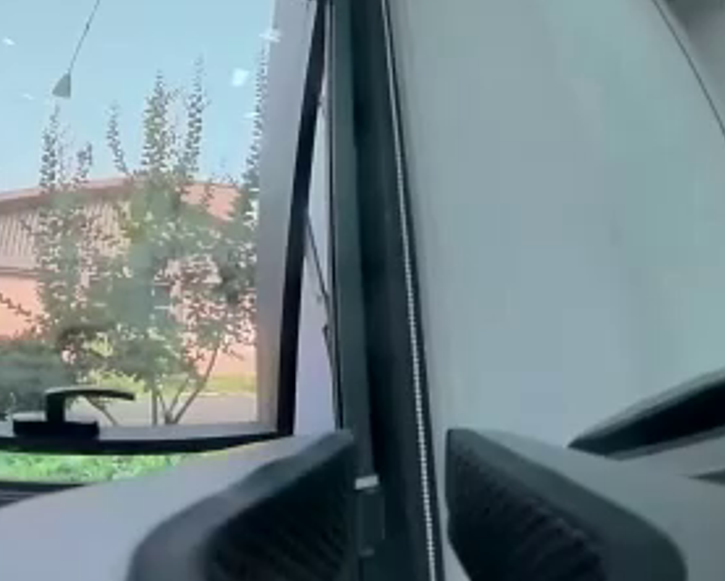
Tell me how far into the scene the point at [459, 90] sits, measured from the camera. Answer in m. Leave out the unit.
0.374
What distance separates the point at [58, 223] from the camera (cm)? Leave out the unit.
46.9
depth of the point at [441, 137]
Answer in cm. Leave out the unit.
40.3
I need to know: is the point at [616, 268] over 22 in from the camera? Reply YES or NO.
NO
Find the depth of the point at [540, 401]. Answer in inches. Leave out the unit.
11.2
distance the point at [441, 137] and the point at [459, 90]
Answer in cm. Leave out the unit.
5.5
